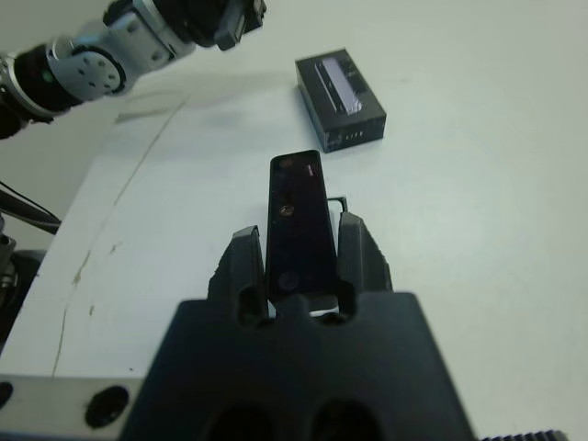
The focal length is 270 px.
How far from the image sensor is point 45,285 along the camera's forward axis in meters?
0.209

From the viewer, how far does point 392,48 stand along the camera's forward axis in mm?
315

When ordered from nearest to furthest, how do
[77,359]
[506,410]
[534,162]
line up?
[506,410] < [77,359] < [534,162]

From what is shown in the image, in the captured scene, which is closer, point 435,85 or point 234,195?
point 234,195

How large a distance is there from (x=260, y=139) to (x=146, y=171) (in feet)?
0.368

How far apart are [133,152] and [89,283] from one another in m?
0.139

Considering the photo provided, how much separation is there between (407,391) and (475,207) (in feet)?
0.641

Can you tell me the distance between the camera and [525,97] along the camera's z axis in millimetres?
252

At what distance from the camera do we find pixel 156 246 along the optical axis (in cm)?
21.5

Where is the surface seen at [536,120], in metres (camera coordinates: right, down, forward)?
(0.205, -0.102, 0.237)

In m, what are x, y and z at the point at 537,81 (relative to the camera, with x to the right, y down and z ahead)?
(0.232, -0.153, 0.263)

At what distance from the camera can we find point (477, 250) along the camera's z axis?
7.24 inches

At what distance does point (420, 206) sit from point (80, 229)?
0.926ft

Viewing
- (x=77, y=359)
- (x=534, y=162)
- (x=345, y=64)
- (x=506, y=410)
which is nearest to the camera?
(x=506, y=410)

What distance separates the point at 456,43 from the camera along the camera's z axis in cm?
30.8

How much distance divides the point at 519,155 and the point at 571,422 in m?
0.187

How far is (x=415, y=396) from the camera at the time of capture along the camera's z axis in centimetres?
4.4

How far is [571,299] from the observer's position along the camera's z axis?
0.161 metres

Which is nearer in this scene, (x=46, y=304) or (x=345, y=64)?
(x=46, y=304)

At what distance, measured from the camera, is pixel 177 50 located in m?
0.241

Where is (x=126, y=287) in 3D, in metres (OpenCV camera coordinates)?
(-0.131, 0.038, 0.201)

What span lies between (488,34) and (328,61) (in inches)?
8.15

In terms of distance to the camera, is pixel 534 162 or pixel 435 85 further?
pixel 435 85
